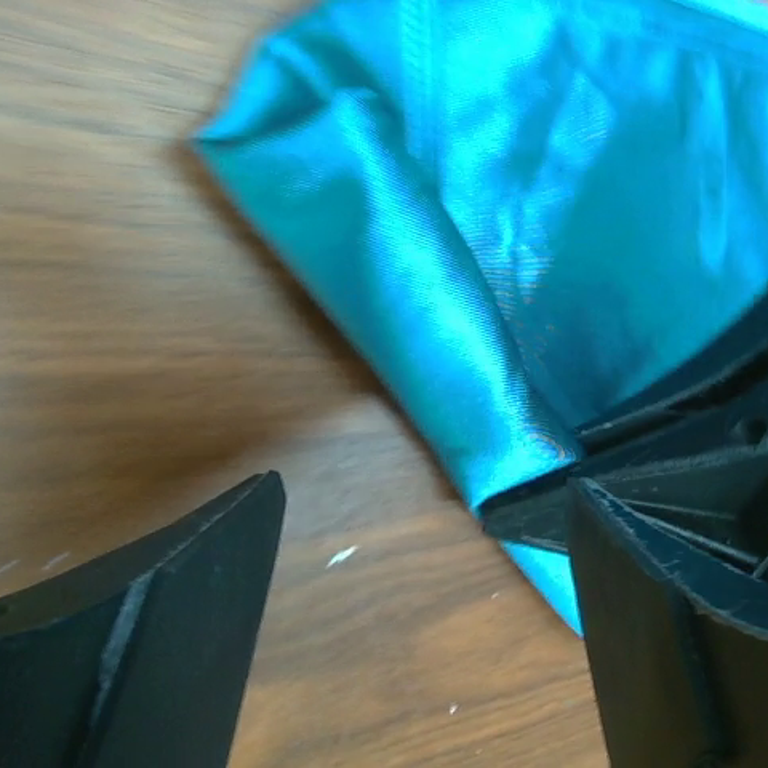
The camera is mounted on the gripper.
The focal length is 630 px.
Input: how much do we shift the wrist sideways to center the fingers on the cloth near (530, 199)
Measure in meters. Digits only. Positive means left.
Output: -0.031
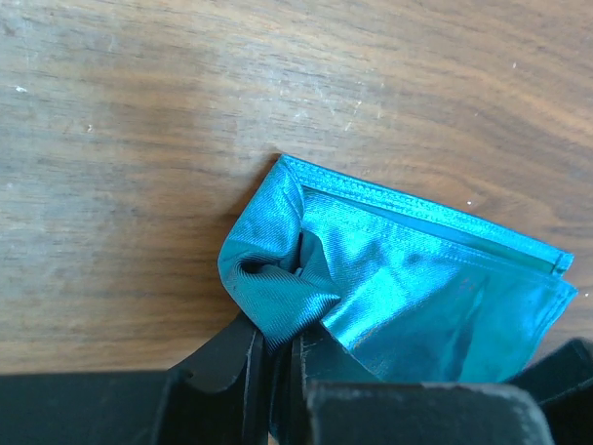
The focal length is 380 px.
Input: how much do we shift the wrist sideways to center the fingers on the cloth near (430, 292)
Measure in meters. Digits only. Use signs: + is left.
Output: -0.067
